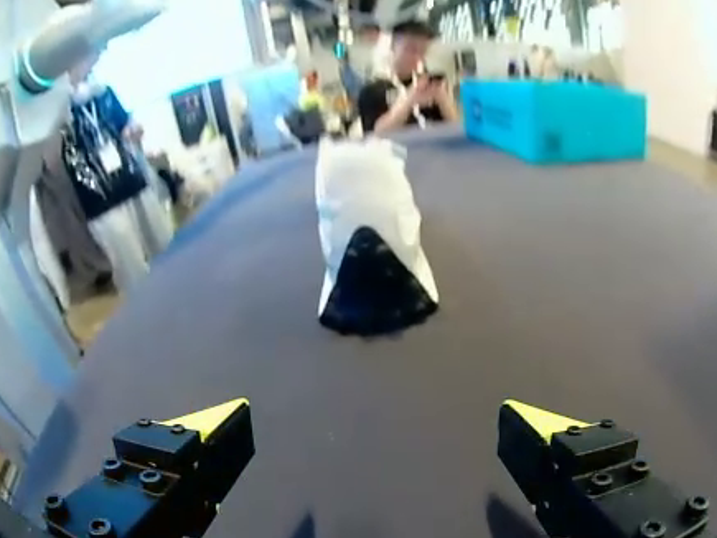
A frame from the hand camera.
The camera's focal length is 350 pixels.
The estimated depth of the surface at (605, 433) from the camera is 6.6 cm.
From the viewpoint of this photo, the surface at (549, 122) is 48.6 cm away.
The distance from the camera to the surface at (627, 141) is 49.7 cm.
